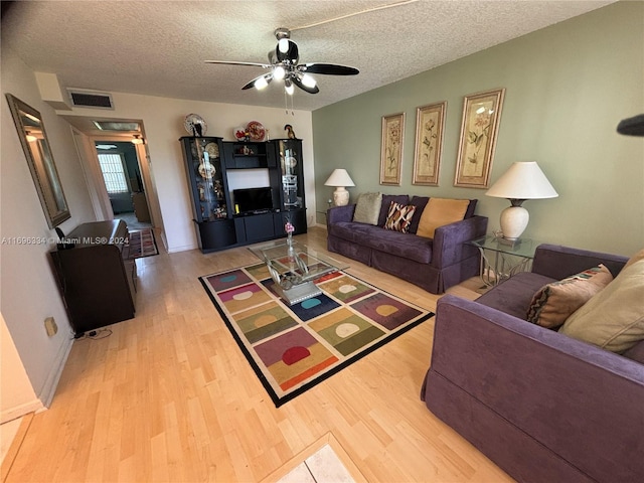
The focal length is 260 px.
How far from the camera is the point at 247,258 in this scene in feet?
12.4

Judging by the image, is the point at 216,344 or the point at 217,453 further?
the point at 216,344

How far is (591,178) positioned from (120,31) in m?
3.85

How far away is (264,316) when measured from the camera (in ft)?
7.41

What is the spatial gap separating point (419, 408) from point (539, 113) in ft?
8.61

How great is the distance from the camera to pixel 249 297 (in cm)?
260

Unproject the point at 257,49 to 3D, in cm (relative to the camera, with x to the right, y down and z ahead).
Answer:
(-59, -174, 232)

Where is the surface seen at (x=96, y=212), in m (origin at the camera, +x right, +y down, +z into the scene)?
(-4.06, -0.52, 4.59)

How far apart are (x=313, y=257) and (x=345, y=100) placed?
2.84 metres

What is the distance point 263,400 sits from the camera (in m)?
1.46

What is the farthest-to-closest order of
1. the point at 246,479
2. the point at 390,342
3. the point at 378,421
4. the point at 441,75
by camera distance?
1. the point at 441,75
2. the point at 390,342
3. the point at 378,421
4. the point at 246,479

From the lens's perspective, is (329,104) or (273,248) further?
(329,104)

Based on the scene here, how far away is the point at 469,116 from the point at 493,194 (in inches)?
42.9

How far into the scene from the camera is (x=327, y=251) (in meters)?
3.91

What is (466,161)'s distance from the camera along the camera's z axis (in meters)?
2.83

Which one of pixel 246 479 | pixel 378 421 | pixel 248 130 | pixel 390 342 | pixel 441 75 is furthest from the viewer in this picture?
pixel 248 130

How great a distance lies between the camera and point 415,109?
3.20m

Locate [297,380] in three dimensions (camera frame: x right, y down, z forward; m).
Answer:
(-0.15, 0.86, 1.58)

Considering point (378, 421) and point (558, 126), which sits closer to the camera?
point (378, 421)

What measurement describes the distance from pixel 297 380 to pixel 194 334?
100cm

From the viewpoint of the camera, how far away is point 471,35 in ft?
7.18

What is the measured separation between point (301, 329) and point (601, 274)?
185cm

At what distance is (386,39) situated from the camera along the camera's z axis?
2.20 m
